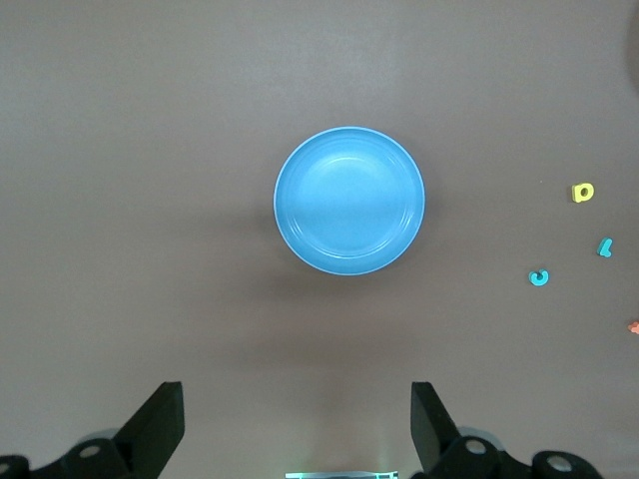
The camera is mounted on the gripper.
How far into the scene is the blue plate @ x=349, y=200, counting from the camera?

52.2 cm

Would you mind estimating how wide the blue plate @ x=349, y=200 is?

19.7 cm

